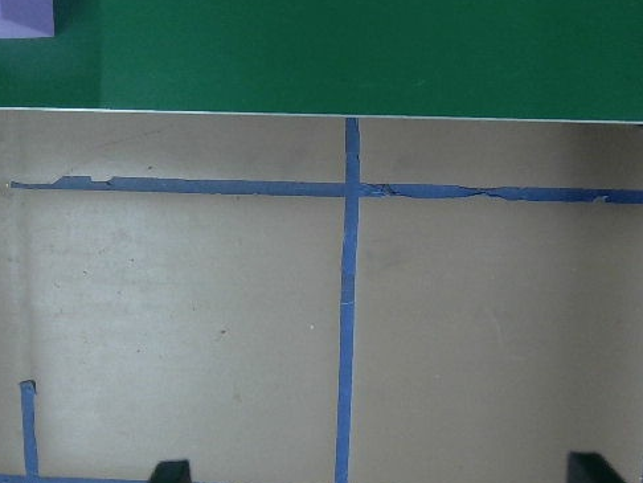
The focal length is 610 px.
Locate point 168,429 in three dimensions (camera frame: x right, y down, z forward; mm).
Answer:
(-121, 149, 485)

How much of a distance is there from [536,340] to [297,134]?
238mm

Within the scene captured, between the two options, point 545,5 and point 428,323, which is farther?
point 428,323

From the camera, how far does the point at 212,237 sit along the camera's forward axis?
45.9cm

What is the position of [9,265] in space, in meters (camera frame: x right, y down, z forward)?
(-0.237, 0.018, 0.469)

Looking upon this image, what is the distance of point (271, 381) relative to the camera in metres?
0.475

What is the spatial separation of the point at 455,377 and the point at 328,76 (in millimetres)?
249

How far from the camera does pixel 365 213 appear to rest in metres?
0.451

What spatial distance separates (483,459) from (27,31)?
0.435 meters

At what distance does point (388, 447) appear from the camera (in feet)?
1.576

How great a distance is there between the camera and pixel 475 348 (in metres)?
0.464

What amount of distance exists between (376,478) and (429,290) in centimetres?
15.8

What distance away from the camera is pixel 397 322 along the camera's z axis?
0.464m

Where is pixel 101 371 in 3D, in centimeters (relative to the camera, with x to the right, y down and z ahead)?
(-17.2, 10.1, 48.0)

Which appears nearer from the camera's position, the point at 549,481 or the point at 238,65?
the point at 238,65

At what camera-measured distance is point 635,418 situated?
0.468 metres

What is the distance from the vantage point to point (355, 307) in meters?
0.463

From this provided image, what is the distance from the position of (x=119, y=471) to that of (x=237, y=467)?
0.095 metres

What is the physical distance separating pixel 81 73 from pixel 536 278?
0.341 m

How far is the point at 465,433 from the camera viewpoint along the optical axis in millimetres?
476

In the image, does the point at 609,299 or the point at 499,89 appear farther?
the point at 609,299
